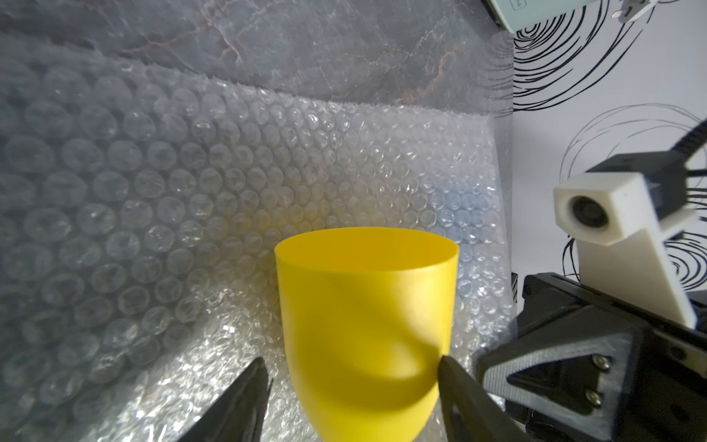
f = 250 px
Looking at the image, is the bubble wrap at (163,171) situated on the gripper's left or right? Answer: Left
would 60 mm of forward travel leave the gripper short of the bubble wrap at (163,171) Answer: Nope
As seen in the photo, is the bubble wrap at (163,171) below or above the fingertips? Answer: Above
